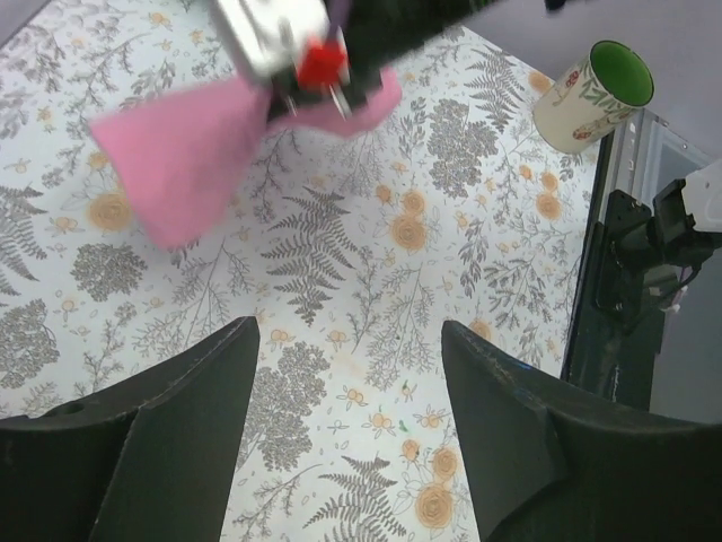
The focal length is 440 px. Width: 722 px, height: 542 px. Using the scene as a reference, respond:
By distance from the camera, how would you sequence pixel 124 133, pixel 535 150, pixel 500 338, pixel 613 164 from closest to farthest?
pixel 124 133 < pixel 500 338 < pixel 535 150 < pixel 613 164

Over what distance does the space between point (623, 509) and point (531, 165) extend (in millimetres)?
627

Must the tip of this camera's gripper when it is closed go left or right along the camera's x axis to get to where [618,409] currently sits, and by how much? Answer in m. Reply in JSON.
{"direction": "right", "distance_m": 0.048}

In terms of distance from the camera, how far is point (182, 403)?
0.09 meters

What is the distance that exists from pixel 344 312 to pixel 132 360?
0.21 m

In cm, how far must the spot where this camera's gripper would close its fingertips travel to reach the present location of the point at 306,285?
31.8

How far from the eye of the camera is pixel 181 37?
51.2cm

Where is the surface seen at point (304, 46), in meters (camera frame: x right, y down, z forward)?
(-0.022, -0.102, 0.197)

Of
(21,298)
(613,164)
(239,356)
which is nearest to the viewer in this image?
(239,356)

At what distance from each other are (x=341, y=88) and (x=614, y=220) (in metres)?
0.53

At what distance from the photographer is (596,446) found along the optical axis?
0.184 feet

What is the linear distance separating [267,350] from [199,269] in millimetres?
105

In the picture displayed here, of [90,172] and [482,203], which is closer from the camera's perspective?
[90,172]

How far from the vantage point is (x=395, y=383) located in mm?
459

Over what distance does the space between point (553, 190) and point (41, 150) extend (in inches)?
24.09

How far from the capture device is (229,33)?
19.4 cm

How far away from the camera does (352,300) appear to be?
47.3 cm

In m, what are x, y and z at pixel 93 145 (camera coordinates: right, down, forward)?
(-0.262, -0.131, 0.443)

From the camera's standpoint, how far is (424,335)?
0.48 meters

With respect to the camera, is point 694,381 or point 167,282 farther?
point 694,381

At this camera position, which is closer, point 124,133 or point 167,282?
point 124,133

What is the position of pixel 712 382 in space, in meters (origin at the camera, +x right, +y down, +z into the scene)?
(0.486, 0.144, 0.589)

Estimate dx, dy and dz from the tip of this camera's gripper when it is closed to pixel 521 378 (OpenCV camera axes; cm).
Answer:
(3.7, 0.4, -5.7)

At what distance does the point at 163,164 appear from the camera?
296 millimetres

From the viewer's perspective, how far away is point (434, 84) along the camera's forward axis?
60.8 cm

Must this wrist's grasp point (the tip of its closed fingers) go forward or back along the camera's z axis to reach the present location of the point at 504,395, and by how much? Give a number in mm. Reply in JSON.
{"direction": "back", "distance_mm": 61}

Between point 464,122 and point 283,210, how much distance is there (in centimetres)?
29.2
